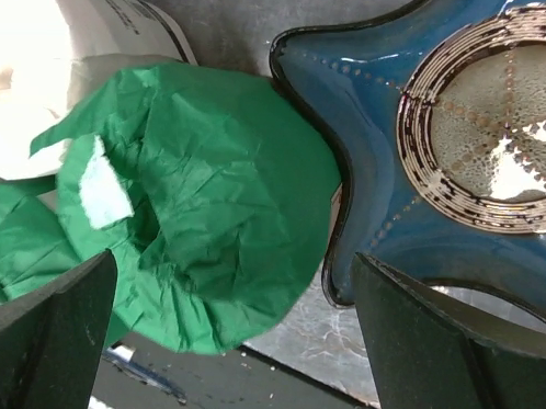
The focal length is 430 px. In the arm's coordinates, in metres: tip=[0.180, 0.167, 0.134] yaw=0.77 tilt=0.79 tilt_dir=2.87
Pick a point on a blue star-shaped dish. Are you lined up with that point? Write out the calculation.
Blue star-shaped dish: at (353, 77)
Spot straight below the gripper: (232, 261)
Error right in the picture ≈ 0.017 m
Error up in the picture ≈ 0.069 m
Picture right, in the arm's axes = (cos(yaw), sin(yaw)) = (cos(0.77), sin(0.77)) = (0.718, 0.696)
Picture up, in the arm's axes = (-sin(yaw), cos(yaw)) = (-0.696, 0.718)
Move = error right * picture right + error up * picture up = 0.017 * (0.718, 0.696) + 0.069 * (-0.696, 0.718) = (-0.036, 0.061) m
Target = tip + move = (0.180, 0.167) + (-0.036, 0.061) = (0.144, 0.228) m
Distance to move = sqrt((-0.036)^2 + 0.061^2) = 0.071 m
Lined up (within 0.02 m)? 0.071 >= 0.02, so no
